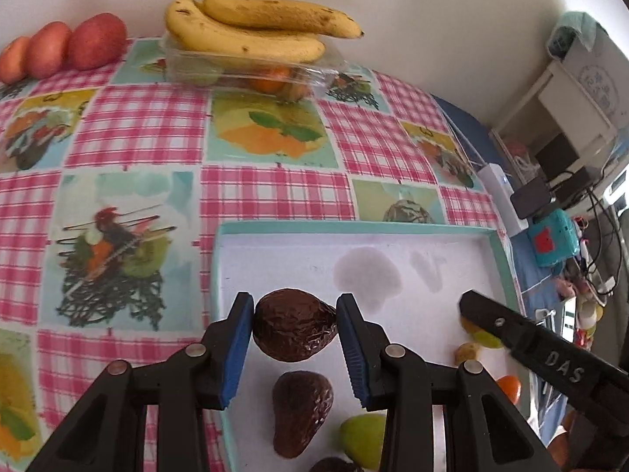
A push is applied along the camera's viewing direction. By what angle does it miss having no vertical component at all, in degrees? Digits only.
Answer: 58
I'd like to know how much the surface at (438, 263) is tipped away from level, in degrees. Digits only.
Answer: 1
